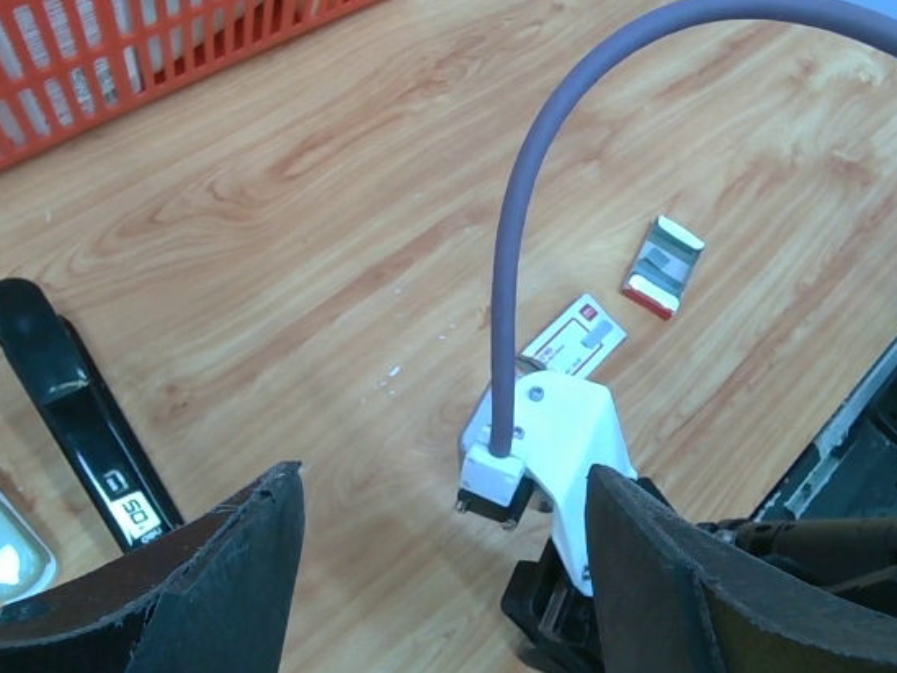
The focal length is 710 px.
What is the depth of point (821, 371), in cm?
49.6
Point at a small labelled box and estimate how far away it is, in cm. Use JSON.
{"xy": [669, 255], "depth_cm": 49.4}
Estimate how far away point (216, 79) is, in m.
0.466
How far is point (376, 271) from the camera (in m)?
0.443
